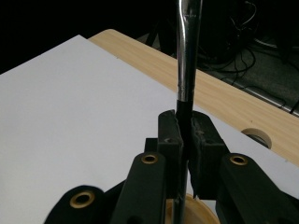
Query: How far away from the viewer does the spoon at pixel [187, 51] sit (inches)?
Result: 3.1 in
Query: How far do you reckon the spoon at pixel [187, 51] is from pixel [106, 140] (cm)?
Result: 27.8 cm
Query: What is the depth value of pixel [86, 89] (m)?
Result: 0.434 m
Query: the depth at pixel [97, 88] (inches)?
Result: 16.9 in
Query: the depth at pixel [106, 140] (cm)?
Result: 33.5 cm
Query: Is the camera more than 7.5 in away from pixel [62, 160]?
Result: yes
